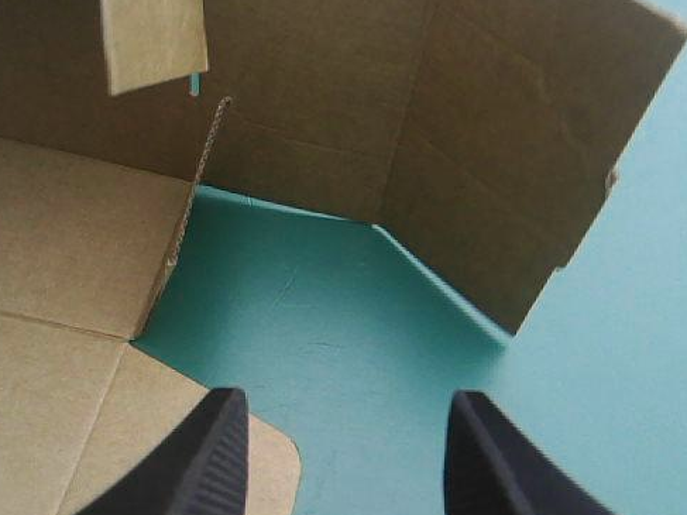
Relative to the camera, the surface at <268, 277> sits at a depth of 37.2 centimeters.
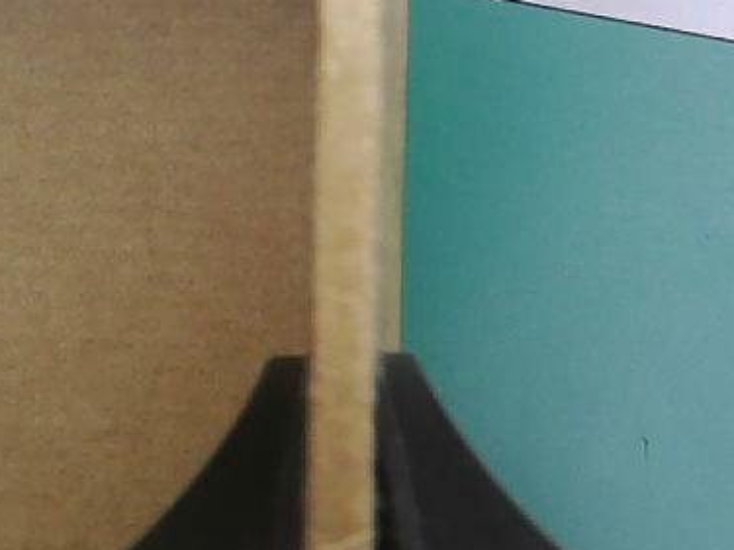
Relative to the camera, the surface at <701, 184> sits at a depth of 46.9 centimeters.
